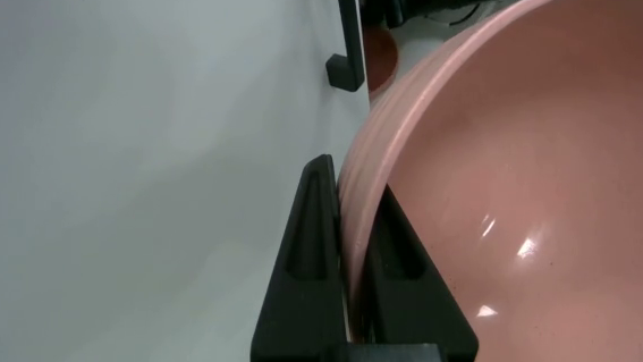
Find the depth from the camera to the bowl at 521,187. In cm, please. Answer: 16.4 cm
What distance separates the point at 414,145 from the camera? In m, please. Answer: 0.141 m
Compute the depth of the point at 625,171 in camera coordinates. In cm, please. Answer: 15.2 cm
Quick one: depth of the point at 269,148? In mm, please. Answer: 197 mm
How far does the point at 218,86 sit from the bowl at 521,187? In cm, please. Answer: 13.7 cm
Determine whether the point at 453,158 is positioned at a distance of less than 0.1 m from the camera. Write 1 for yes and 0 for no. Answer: 0
